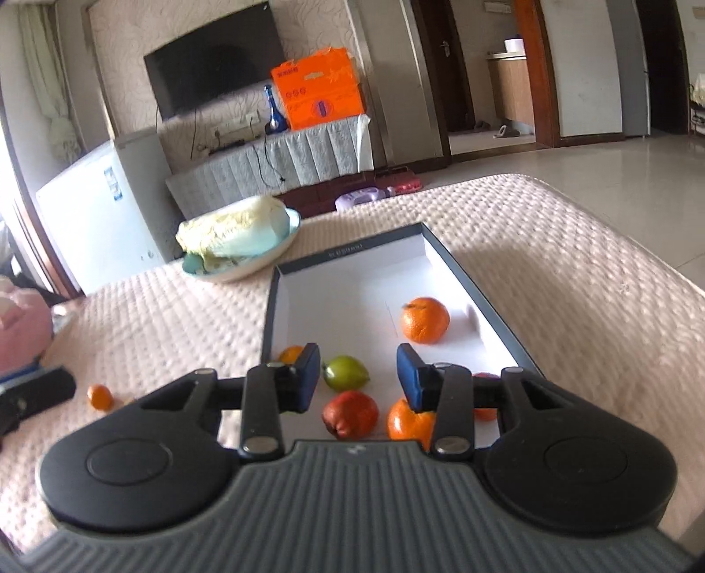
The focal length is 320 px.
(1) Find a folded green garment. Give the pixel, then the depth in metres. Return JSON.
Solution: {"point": null, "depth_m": null}
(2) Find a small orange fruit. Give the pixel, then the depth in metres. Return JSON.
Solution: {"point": [99, 396], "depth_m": 0.257}
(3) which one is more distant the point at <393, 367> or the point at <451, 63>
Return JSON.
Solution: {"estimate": "point at <451, 63>"}
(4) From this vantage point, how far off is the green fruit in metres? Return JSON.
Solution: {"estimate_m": 0.224}
